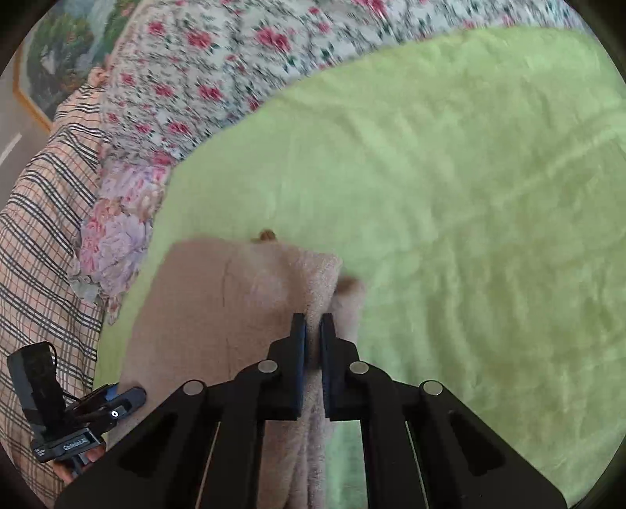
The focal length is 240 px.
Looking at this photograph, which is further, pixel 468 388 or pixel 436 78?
pixel 436 78

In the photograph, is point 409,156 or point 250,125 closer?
point 409,156

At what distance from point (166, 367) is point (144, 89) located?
1.666ft

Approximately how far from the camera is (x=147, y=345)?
0.167 meters

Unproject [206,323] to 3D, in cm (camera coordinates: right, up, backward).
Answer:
(-6.5, -4.1, -14.0)

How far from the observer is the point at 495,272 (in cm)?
11.4

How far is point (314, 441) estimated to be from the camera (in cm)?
9.0

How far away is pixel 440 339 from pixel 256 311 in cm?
10.8

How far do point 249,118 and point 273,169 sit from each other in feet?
0.518

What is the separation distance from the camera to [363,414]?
6.4 centimetres

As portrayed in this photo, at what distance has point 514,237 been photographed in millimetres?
113

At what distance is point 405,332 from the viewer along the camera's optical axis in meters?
0.134

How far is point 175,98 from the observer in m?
0.333

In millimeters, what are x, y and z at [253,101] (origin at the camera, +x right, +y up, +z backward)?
(-99, 277, -352)

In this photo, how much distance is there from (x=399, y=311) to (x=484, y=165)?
13.3 cm

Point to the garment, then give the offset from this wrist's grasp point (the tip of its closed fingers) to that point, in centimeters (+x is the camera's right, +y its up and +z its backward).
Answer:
(219, 305), offset (-5.7, 0.8, -1.2)

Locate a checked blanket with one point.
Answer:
(35,243)

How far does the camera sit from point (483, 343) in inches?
3.98

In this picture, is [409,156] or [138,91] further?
[138,91]

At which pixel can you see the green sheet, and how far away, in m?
(470, 196), 0.146 m
